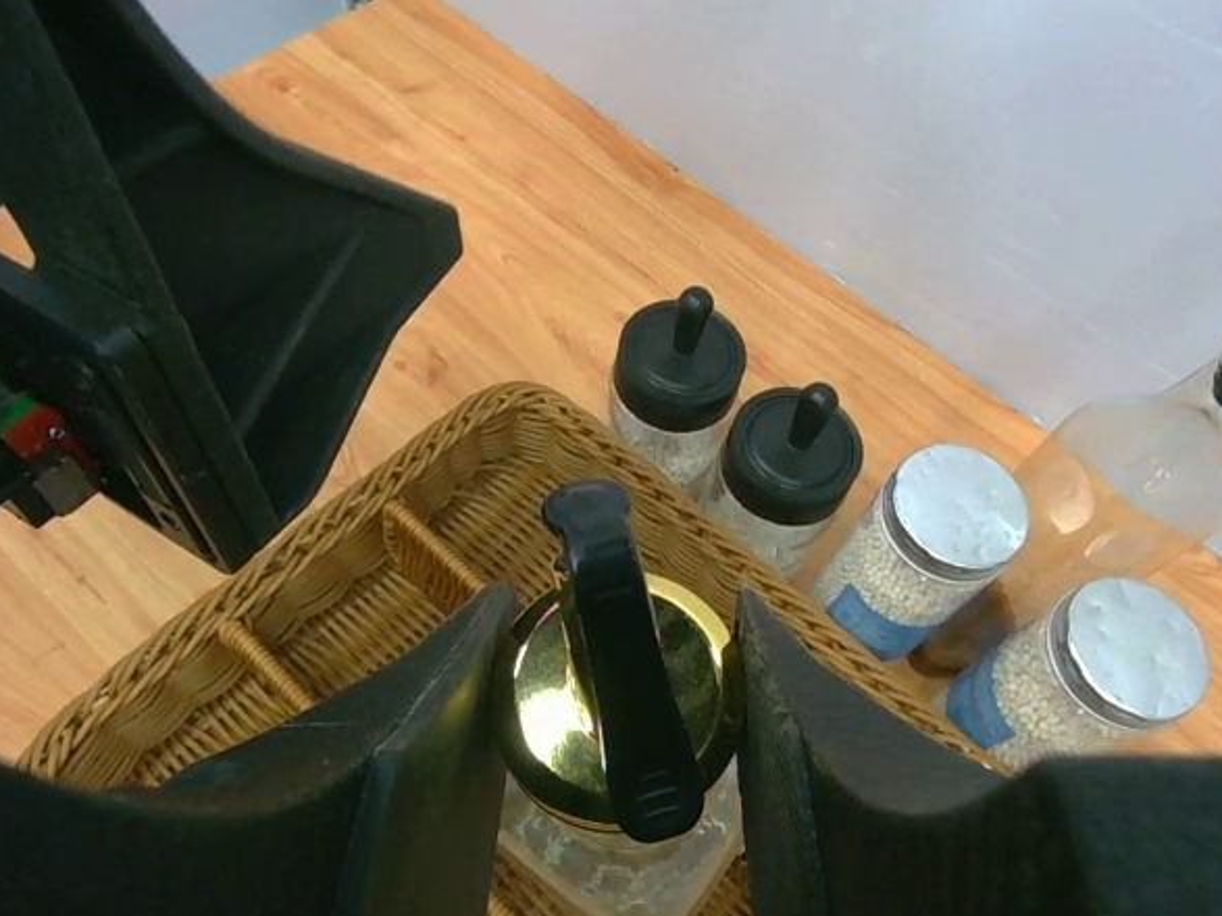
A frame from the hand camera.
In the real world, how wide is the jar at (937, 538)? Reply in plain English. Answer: The true width of the jar at (937, 538) is 2.1 inches.
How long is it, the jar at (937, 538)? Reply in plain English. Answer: The true length of the jar at (937, 538), not its pixel size, is 4.0 inches.
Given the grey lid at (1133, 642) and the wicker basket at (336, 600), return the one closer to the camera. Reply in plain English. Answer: Between the grey lid at (1133, 642) and the wicker basket at (336, 600), the one more in the foreground is the grey lid.
